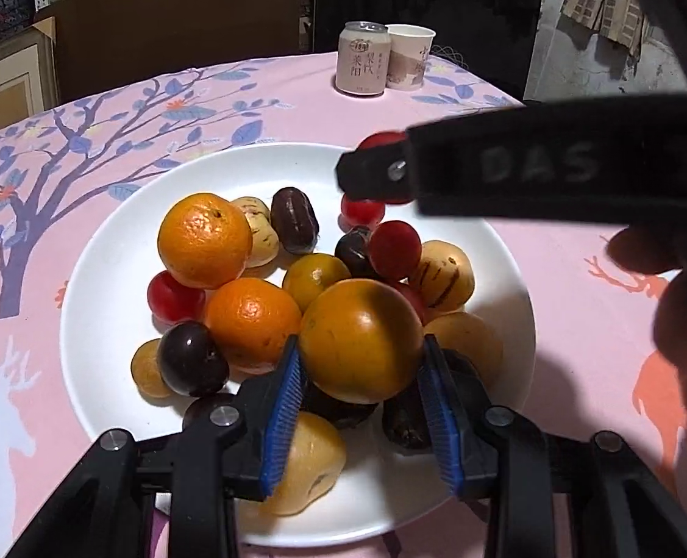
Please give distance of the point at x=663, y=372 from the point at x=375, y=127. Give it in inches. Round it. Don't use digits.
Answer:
Fourteen inches
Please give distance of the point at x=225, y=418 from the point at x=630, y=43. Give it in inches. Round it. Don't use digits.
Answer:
Fifty-nine inches
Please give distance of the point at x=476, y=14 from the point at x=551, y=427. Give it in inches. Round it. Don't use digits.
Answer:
Fifty-eight inches
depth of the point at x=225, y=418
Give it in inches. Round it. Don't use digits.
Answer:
Three inches
